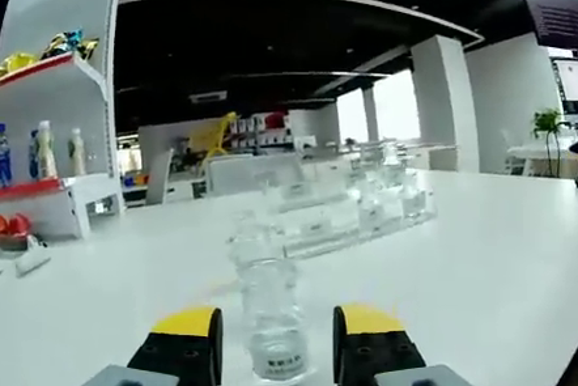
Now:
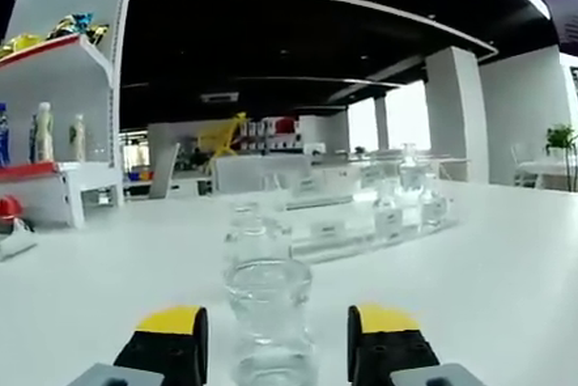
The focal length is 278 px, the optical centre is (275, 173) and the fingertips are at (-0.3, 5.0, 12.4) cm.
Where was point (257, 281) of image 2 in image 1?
[257, 275]
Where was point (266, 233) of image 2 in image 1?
[262, 238]
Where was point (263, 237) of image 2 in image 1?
[260, 242]
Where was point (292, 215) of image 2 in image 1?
[283, 217]
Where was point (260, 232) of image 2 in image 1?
[257, 238]
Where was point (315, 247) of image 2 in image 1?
[305, 244]
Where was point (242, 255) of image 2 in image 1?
[243, 257]
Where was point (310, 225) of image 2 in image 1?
[300, 225]
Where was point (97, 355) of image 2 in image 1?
[110, 354]
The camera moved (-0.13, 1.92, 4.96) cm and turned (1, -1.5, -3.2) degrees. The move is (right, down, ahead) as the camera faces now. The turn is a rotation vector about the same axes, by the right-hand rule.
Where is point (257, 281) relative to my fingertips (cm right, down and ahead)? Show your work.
In image 1: (257, 275)
Lens distortion: small
With the camera's turn undone = (257, 275) rotated by (-1, 1.5, 3.2) degrees = (258, 279)
Shift in y = 279 - 281 = -2 px, too small to triangulate
Estimated depth ≈ 11.2 cm
Right of the camera ≈ -0.8 cm
Down from the camera ≈ 4.6 cm
Offset = (right, down, depth) - fingertips = (-0.8, 4.6, 11.2) - (-0.3, 5.0, 12.4) = (-0.5, -0.4, -1.2) cm
Between the fingers? yes
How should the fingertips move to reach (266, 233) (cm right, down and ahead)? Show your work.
In image 1: (262, 238)
Lens distortion: small
With the camera's turn undone = (262, 238) rotated by (-1, 1.5, 3.2) degrees = (265, 242)
Shift in y = 242 - 233 = 9 px, too small to triangulate
Estimated depth ≈ 20.9 cm
Right of the camera = (x - centre x) × depth / focal length = (266 - 275) × 20.9 / 278 = -0.7 cm
Down from the camera = (y - centre y) × depth / focal length = (233 - 173) × 20.9 / 278 = 4.5 cm
Offset = (right, down, depth) - fingertips = (-0.7, 4.5, 20.9) - (-0.3, 5.0, 12.4) = (-0.4, -0.5, 8.5) cm
Between the fingers? no
